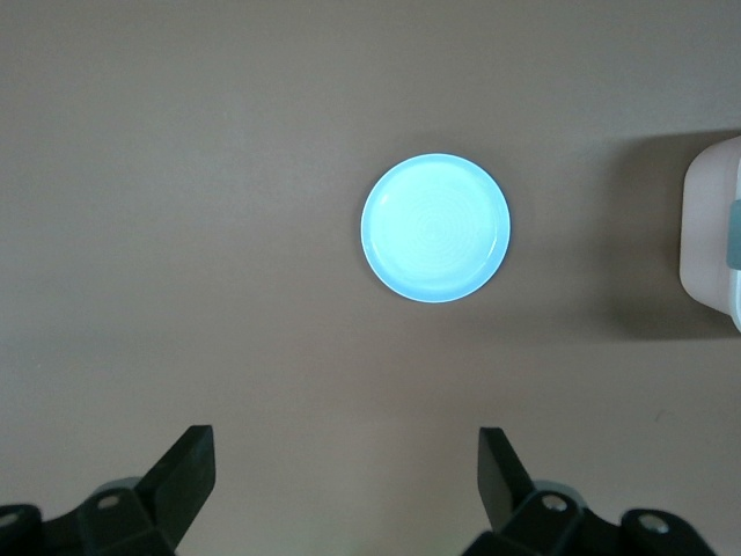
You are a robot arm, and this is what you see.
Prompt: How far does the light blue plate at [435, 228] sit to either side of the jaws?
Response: Right 88 mm

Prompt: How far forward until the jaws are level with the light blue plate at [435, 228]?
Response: Around 418 mm

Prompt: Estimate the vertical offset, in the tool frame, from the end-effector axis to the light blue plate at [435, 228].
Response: Up 95 mm

